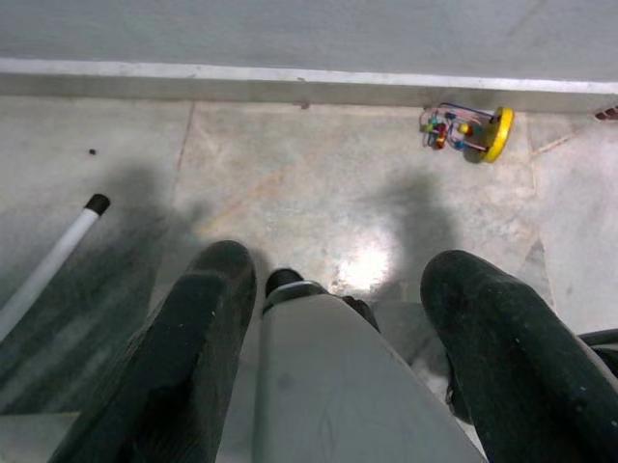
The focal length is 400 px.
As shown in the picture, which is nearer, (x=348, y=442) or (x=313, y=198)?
(x=348, y=442)

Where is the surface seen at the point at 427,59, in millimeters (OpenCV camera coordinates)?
(159, -234, 536)

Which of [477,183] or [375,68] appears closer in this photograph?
[375,68]

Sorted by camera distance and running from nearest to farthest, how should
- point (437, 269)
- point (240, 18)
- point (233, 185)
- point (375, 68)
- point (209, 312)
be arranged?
point (209, 312) < point (437, 269) < point (240, 18) < point (375, 68) < point (233, 185)

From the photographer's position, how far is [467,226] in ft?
2.215

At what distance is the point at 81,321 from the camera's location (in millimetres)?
630

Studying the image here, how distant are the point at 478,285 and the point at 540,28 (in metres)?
0.511

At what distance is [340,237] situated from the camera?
2.159 ft

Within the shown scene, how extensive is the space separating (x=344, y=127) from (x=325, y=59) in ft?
0.472

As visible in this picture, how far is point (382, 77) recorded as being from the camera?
58.4 cm

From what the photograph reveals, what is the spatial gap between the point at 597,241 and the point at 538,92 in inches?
11.47

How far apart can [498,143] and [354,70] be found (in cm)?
24.5

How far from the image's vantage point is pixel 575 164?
0.695 meters

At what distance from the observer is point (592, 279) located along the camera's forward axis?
0.689 meters

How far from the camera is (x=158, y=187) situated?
2.113ft

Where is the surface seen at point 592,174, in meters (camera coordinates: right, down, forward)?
(0.501, -0.101, 0.697)

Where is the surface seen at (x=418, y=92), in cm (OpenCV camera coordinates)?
(16.9, -21.7, 61.5)

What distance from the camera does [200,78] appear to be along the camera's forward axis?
0.575 m

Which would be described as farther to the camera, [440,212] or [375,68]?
[440,212]

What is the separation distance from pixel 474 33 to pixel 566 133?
13.64 inches

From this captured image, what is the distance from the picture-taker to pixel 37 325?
626mm

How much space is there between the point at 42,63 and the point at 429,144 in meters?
0.596

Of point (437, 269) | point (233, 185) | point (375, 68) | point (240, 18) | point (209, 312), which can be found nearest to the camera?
point (209, 312)
